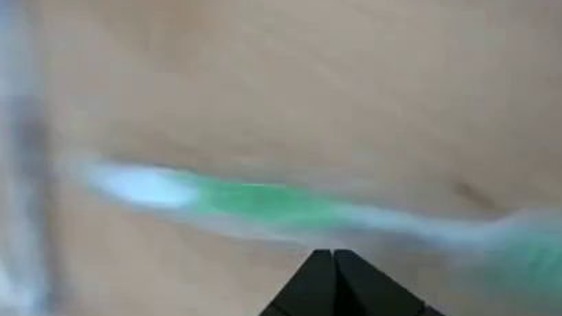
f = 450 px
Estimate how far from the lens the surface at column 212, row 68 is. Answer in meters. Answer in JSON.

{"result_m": 0.144}

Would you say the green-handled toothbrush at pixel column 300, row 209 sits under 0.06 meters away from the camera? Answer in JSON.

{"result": false}

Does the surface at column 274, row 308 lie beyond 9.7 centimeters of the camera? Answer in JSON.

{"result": false}

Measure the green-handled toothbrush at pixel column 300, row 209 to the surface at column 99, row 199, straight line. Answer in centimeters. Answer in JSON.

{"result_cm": 11.2}

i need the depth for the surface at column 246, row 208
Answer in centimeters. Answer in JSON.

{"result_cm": 14.2}

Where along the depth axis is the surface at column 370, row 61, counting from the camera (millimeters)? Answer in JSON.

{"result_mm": 109}

